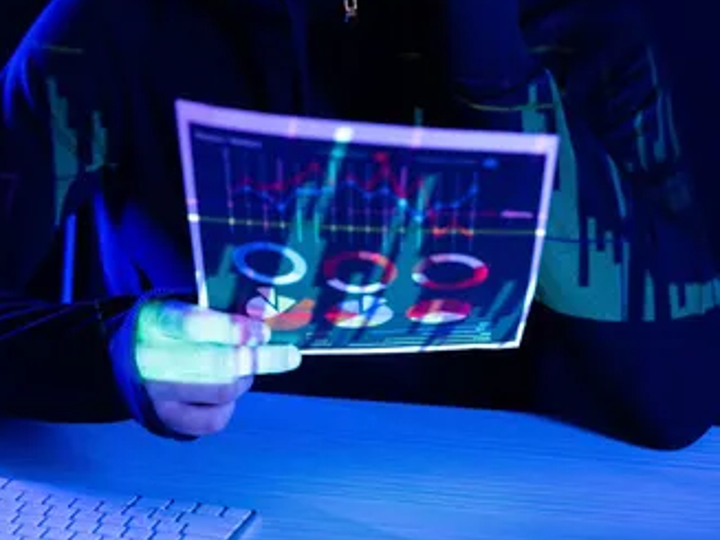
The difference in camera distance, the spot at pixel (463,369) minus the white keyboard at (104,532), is 42 cm.
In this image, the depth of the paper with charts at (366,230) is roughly 156 cm.
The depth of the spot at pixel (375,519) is 127 cm.
